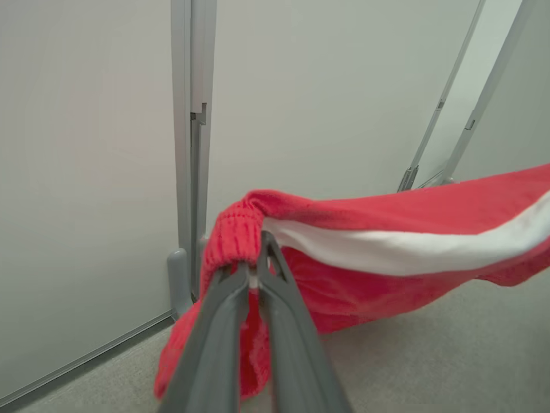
pixel (x=120, y=154) depth value (centimeters) ... 39
closer one (pixel (x=66, y=228), pixel (x=428, y=352)) ... pixel (x=428, y=352)
pixel (x=74, y=93) distance from viewpoint (centimeters) ... 31
